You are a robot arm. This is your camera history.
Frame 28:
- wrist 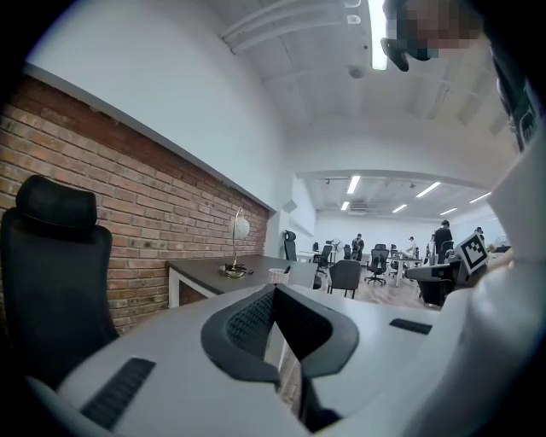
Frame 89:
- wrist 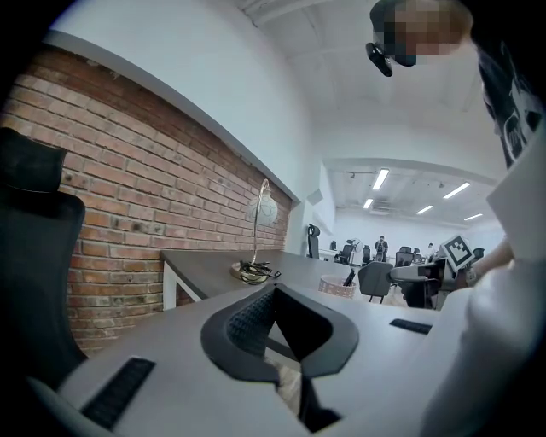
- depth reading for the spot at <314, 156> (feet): 6
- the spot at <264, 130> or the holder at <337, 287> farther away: spot at <264, 130>
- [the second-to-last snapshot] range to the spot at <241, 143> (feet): 4
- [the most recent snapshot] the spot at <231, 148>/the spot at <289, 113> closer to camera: spot at <231, 148>
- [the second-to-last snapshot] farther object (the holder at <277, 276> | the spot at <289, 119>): spot at <289, 119>
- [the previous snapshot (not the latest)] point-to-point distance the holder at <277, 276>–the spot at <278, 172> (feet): 6
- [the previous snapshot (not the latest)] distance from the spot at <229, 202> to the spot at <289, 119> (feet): 7
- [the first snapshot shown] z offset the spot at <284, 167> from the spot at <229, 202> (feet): 3
